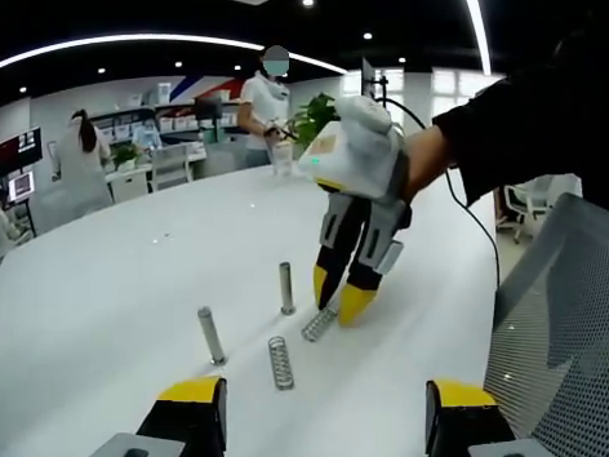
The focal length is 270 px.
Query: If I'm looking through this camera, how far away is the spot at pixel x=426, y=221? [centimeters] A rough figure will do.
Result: Around 58 centimeters.
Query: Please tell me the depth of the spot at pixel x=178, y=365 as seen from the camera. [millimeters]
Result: Around 213 millimeters.
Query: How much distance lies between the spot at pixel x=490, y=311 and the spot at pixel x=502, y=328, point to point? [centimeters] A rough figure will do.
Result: Around 3 centimeters.
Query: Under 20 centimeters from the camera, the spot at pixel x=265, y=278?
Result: No.
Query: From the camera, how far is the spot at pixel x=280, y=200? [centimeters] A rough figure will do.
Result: Around 76 centimeters.
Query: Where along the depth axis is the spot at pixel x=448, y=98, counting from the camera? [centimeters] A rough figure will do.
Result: Around 428 centimeters.
